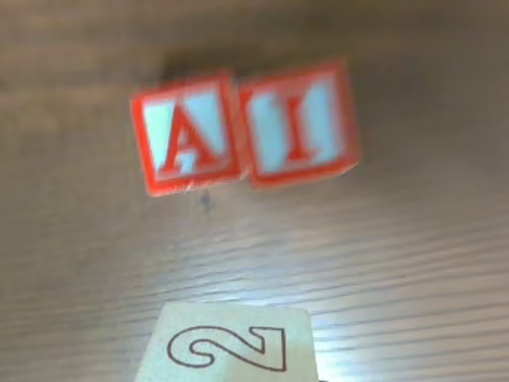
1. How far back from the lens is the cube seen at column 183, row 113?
14 centimeters
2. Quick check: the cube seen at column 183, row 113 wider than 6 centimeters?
No
